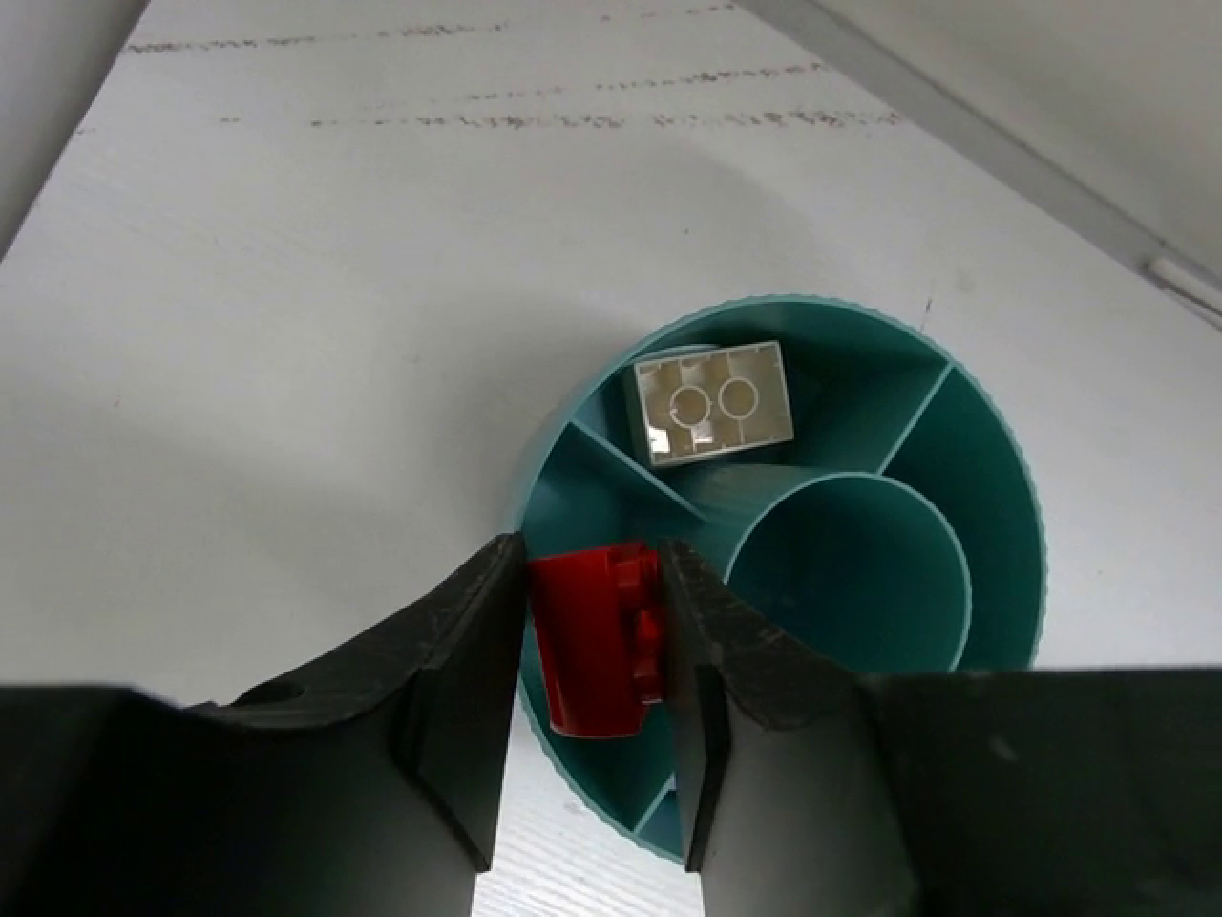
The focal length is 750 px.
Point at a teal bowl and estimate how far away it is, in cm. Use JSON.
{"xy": [993, 478], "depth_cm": 21.4}
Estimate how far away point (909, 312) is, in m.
0.300
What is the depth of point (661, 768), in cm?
18.7
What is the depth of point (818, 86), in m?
0.289
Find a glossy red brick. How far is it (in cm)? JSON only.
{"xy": [590, 660], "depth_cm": 14.3}
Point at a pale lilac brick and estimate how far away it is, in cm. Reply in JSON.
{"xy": [715, 402], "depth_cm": 23.4}
